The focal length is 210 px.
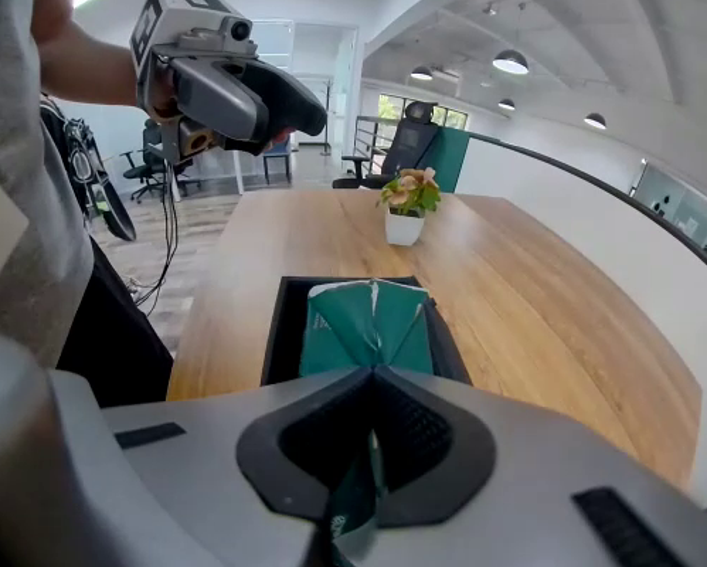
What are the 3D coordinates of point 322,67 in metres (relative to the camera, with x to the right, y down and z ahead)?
(-0.726, -4.063, 2.913)

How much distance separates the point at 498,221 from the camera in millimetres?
556

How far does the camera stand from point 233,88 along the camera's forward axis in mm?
90

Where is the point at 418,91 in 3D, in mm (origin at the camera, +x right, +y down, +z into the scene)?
(1386, -4351, 3592)

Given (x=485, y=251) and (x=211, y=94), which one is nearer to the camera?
(x=211, y=94)

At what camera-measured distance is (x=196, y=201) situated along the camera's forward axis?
2.33 meters

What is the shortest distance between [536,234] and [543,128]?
5342mm

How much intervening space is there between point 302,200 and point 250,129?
0.46 metres

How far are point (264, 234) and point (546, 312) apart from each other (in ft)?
1.81

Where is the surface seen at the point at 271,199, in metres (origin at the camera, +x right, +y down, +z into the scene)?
(-0.223, -0.220, 0.532)

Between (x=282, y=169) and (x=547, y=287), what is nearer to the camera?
(x=547, y=287)

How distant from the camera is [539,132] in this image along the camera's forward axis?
3.00 m

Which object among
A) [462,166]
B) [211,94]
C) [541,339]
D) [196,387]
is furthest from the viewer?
[462,166]

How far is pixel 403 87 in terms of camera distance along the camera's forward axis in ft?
11.51

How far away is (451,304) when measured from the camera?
1.003 feet

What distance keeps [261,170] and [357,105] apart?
1883 millimetres

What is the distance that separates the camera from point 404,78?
334.6cm

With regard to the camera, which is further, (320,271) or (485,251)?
(485,251)

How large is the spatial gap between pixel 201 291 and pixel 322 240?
0.22 metres

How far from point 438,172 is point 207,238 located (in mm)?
2007

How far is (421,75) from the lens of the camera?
10.646 feet

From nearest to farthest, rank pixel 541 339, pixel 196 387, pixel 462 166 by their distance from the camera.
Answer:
1. pixel 196 387
2. pixel 541 339
3. pixel 462 166

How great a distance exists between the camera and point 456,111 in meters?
3.75
